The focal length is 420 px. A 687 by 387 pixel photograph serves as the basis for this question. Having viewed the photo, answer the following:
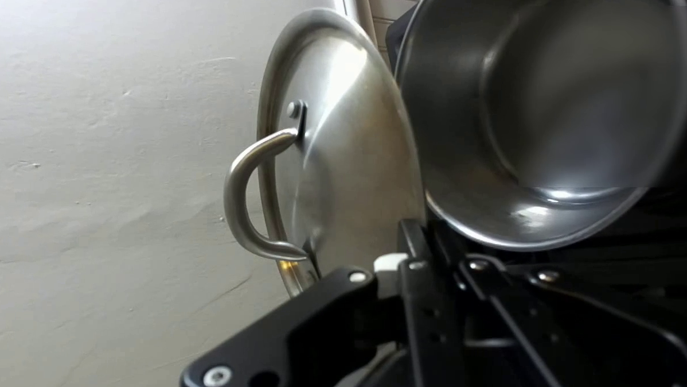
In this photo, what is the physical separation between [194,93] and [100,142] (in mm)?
102

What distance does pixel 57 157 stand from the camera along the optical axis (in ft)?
1.191

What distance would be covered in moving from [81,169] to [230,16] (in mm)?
228

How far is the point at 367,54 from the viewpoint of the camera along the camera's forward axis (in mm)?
187

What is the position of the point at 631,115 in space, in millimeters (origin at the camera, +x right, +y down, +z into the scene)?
(197, -54, 286)

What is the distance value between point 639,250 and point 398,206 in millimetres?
224

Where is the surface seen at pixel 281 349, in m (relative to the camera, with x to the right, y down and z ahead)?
(-0.014, 0.034, 0.092)

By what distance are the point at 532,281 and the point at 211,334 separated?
35.0cm

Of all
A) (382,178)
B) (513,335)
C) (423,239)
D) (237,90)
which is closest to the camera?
(513,335)

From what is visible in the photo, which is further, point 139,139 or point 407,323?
point 139,139

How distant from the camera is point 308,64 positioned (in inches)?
9.14

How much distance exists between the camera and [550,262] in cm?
35.4

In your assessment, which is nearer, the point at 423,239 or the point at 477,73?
the point at 423,239

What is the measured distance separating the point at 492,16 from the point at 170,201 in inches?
12.79

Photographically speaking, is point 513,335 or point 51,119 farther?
point 51,119

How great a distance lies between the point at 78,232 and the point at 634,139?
0.436m

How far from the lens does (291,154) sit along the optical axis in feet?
0.855

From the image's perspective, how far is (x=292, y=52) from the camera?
244 millimetres

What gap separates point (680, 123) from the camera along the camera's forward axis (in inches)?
7.33

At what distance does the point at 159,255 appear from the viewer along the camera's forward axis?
0.389 meters

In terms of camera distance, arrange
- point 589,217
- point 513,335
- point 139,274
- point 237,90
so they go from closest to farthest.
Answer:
point 513,335, point 589,217, point 139,274, point 237,90

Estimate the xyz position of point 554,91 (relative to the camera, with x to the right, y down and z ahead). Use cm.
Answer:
(16.5, -7.9, 32.7)

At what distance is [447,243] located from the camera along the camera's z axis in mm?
145
